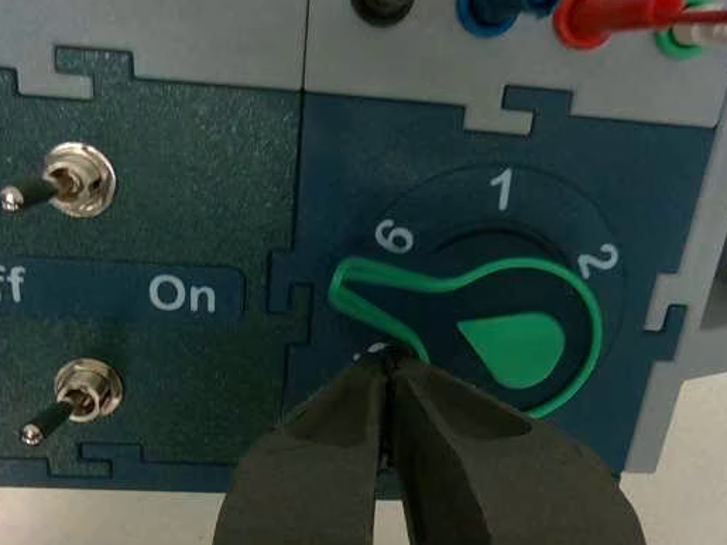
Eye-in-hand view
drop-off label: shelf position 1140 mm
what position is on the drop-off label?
1140 mm
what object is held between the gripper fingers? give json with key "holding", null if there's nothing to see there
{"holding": null}
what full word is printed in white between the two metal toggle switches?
on
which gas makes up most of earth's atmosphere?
nitrogen
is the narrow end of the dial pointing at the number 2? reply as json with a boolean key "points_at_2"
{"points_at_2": false}
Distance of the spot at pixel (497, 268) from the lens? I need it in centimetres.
13
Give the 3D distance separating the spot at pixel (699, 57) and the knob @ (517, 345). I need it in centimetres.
8
